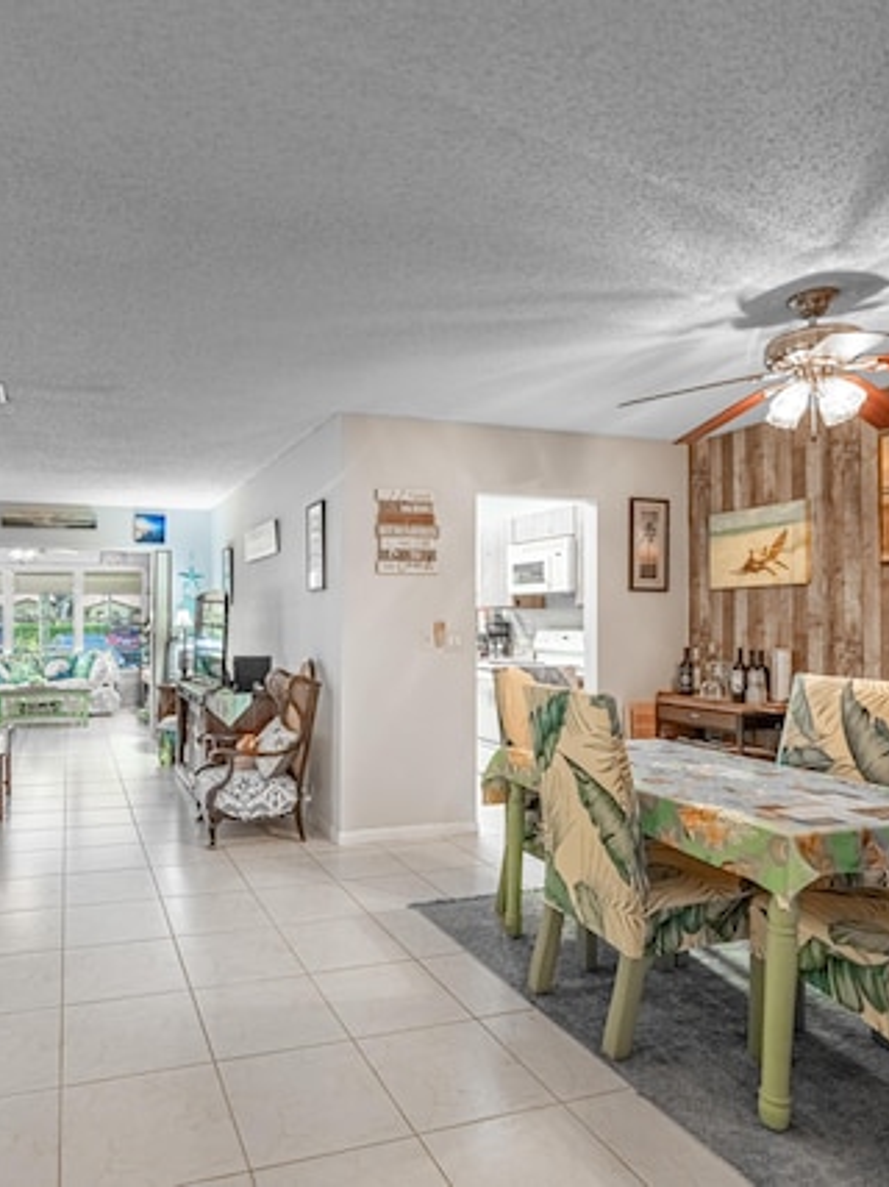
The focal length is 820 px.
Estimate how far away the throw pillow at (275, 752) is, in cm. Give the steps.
Edges: (283, 722), (261, 776)
True size ≈ 33.5 cm
Size in pixels = √((283 - 261)² + (776 - 722)²) = 58 px
Depth = focal length × true size / size in pixels = 820 × 33.5 / 58 = 473.6 cm
